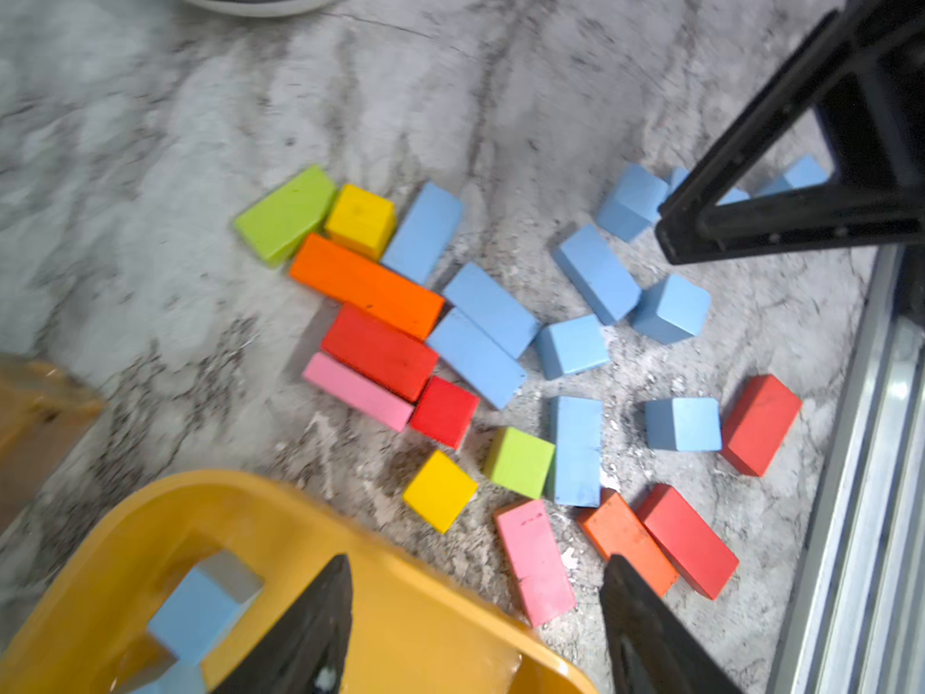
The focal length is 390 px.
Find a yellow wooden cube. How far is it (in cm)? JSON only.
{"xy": [441, 487], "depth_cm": 20.2}
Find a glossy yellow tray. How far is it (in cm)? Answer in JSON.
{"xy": [433, 639], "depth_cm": 21.3}
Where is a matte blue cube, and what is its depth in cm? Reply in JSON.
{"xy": [673, 309], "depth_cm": 23.9}
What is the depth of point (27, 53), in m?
0.233
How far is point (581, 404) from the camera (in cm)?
23.6
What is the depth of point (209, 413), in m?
0.218
